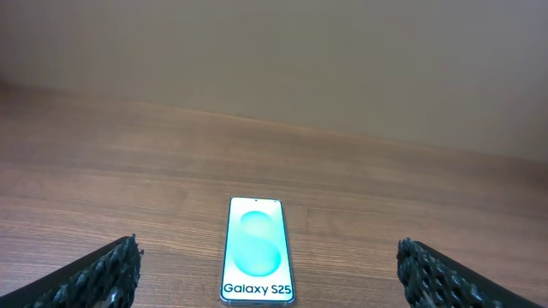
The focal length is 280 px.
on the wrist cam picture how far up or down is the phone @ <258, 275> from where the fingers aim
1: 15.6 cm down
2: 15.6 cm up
1
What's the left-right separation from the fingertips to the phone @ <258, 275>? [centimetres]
1.6 cm to the left.
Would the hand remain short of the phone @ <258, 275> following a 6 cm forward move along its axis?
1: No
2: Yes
2
